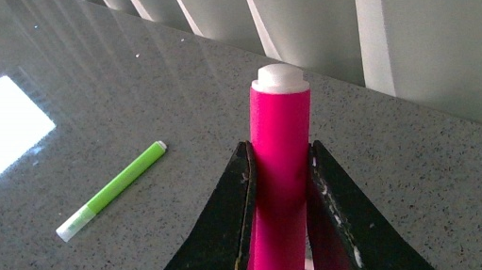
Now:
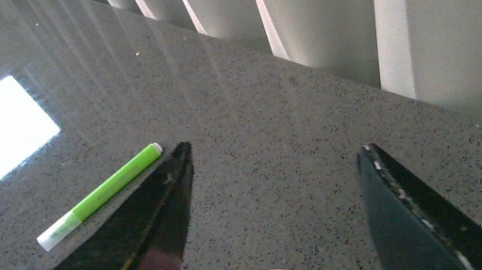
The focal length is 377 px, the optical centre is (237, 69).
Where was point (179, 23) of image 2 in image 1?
[176, 25]
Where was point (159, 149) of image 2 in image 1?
[164, 146]
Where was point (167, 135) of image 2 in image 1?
[170, 134]
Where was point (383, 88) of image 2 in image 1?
[366, 86]
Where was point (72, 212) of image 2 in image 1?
[86, 206]
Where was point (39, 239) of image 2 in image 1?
[57, 231]
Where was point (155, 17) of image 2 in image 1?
[152, 19]
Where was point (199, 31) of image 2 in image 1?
[195, 33]
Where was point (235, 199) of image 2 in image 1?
hidden
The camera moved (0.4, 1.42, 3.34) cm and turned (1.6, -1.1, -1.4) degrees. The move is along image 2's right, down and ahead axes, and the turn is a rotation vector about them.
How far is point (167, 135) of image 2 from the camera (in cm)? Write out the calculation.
Same point in image 1: (170, 134)
Lens distortion: small
With the camera's turn undone = (170, 134) rotated by (-1.6, 1.1, 1.4) degrees = (175, 143)
Disparity in x = 175 - 167 = 8 px, too small to triangulate
Depth by eye ≈ 42.1 cm
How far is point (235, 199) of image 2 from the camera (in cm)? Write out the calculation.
Same point in image 1: hidden, so can't triangulate
Depth by eye ≈ 32.5 cm
